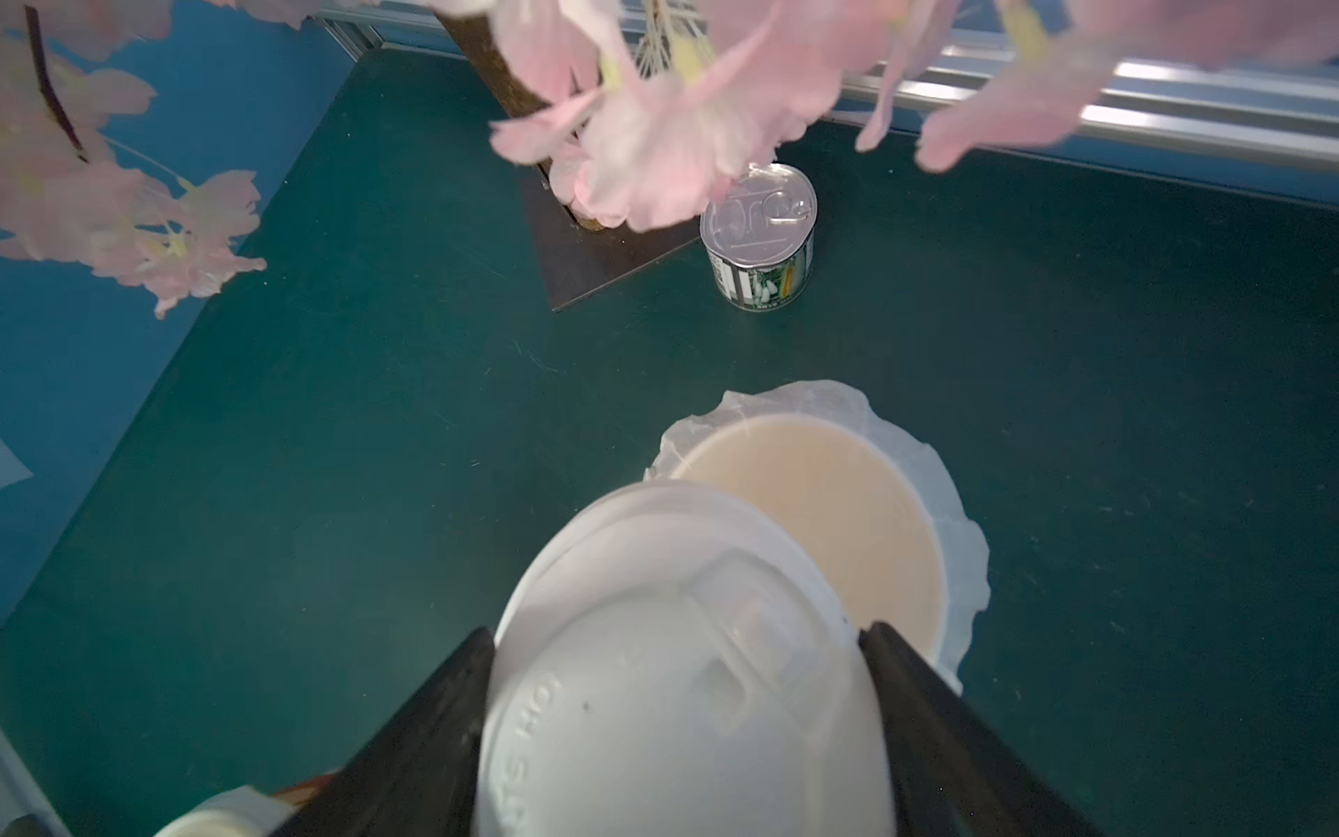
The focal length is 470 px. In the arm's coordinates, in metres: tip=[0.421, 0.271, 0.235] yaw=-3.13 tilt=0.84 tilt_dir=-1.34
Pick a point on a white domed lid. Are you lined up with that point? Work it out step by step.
White domed lid: pixel (674, 695)
Going straight down, the gripper lands at: (671, 669)
Error right in the image ≈ 0.006 m
Error up in the image ≈ 0.000 m
Image right, in the arm's axes = (cos(yaw), sin(yaw)) = (cos(-3.13), sin(-3.13)) = (-1.000, -0.012)
Image up, in the arm's axes = (-sin(yaw), cos(yaw)) = (0.012, -1.000)
Move = error right × image right + error up × image up = 0.006 × (-1.000, -0.012) + 0.000 × (0.012, -1.000) = (-0.006, 0.000) m
New position = tip + move = (0.421, 0.271) + (-0.006, 0.000) = (0.415, 0.271) m
Length of the move = √((-0.006)² + 0.000²) = 0.006 m
Lined up (within 0.02 m)? 0.006 < 0.02, so yes
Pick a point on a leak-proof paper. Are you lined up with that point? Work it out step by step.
Leak-proof paper: pixel (957, 522)
Going straight down, the gripper lands at: (671, 669)
Error right in the image ≈ 0.075 m
Error up in the image ≈ 0.032 m
Image right, in the arm's axes = (cos(yaw), sin(yaw)) = (cos(-3.13), sin(-3.13)) = (-1.000, -0.012)
Image up, in the arm's axes = (-sin(yaw), cos(yaw)) = (0.012, -1.000)
Move = error right × image right + error up × image up = 0.075 × (-1.000, -0.012) + 0.032 × (0.012, -1.000) = (-0.075, -0.033) m
New position = tip + move = (0.421, 0.271) + (-0.075, -0.033) = (0.346, 0.238) m
Length of the move = √((-0.075)² + (-0.033)²) = 0.082 m
Lined up (within 0.02 m)? 0.082 ≥ 0.02, so no
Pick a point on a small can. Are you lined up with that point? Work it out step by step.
Small can: pixel (760, 239)
Going straight down, the gripper lands at: (671, 669)
Error right in the image ≈ 0.021 m
Error up in the image ≈ 0.214 m
Image right, in the arm's axes = (cos(yaw), sin(yaw)) = (cos(-3.13), sin(-3.13)) = (-1.000, -0.012)
Image up, in the arm's axes = (-sin(yaw), cos(yaw)) = (0.012, -1.000)
Move = error right × image right + error up × image up = 0.021 × (-1.000, -0.012) + 0.214 × (0.012, -1.000) = (-0.018, -0.214) m
New position = tip + move = (0.421, 0.271) + (-0.018, -0.214) = (0.403, 0.057) m
Length of the move = √((-0.018)² + (-0.214)²) = 0.215 m
Lined up (within 0.02 m)? 0.215 ≥ 0.02, so no
